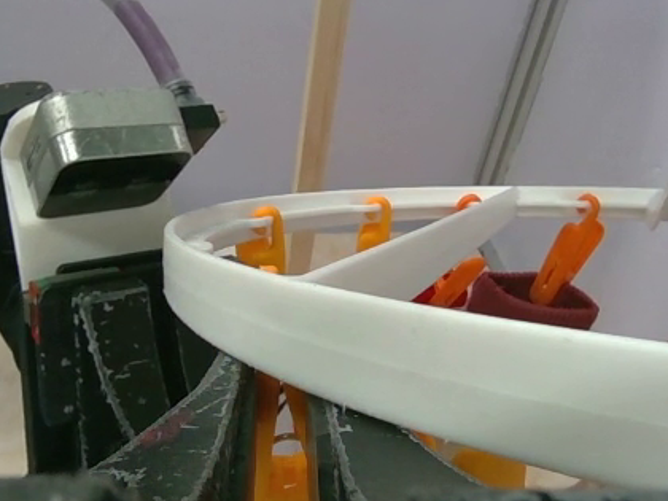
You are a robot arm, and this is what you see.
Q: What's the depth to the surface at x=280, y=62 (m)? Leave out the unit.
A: 0.834
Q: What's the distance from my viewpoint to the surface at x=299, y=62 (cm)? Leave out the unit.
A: 83.8
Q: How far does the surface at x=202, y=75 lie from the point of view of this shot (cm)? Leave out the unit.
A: 82.5
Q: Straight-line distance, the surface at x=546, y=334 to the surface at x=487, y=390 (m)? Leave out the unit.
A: 0.010
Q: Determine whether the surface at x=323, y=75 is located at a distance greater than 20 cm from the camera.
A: Yes.
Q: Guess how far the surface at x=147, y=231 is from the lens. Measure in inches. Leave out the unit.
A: 9.0
